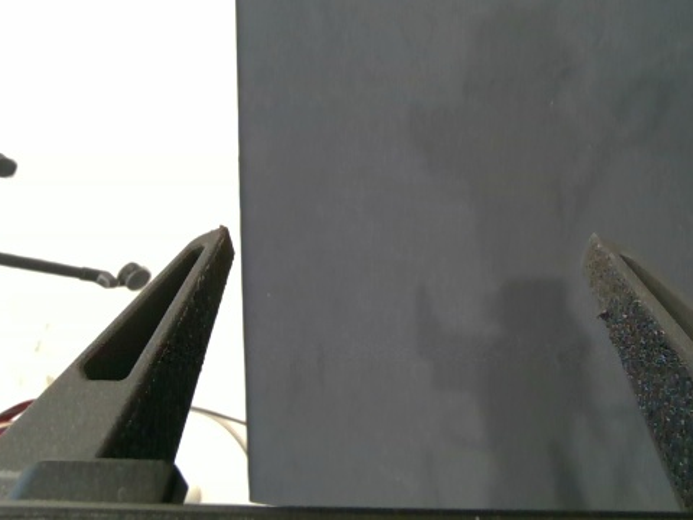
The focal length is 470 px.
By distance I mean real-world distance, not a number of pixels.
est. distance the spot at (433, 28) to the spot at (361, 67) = 6.9 centimetres
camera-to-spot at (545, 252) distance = 35.5 centimetres
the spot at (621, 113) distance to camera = 33.5 centimetres
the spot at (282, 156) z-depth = 44.0 centimetres
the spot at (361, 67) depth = 41.1 centimetres
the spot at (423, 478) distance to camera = 38.8 centimetres
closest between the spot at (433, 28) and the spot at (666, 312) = the spot at (666, 312)
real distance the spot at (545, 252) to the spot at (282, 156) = 24.6 centimetres
